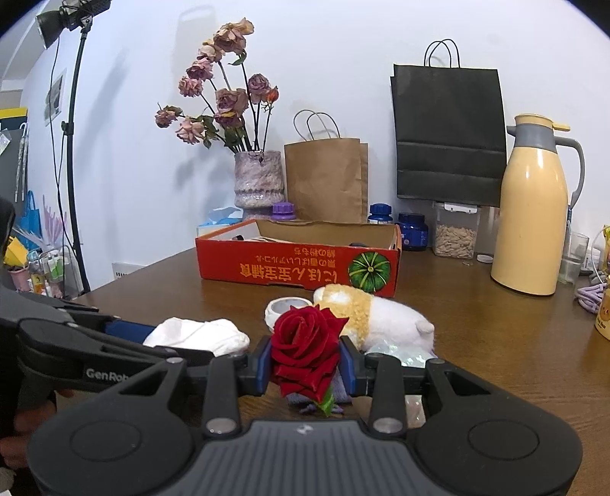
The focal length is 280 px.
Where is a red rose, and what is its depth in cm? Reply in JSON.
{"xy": [305, 334], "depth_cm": 12.5}
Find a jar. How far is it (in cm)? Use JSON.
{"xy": [414, 229], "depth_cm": 62.1}
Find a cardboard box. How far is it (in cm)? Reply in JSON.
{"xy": [316, 257], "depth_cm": 39.6}
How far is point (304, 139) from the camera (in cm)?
71.6
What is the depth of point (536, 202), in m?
0.333
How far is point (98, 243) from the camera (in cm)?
117.6
